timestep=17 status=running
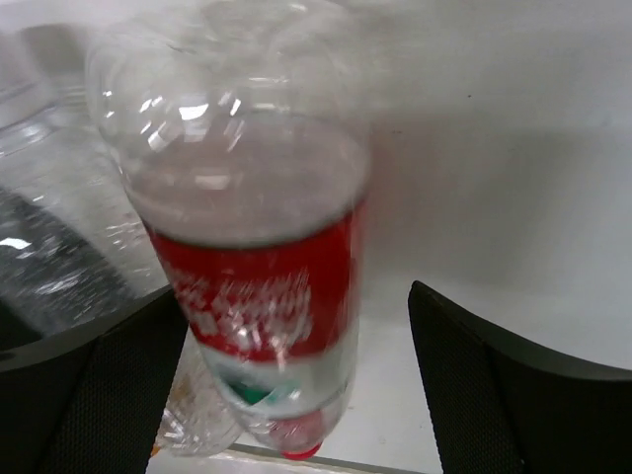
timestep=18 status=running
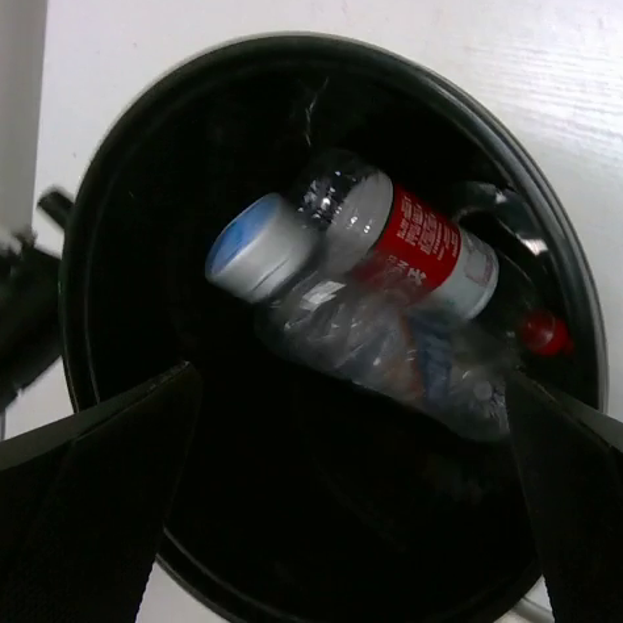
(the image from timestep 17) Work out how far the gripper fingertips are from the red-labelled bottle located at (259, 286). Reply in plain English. approx 5.6 centimeters
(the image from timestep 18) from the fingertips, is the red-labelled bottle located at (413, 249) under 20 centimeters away Yes
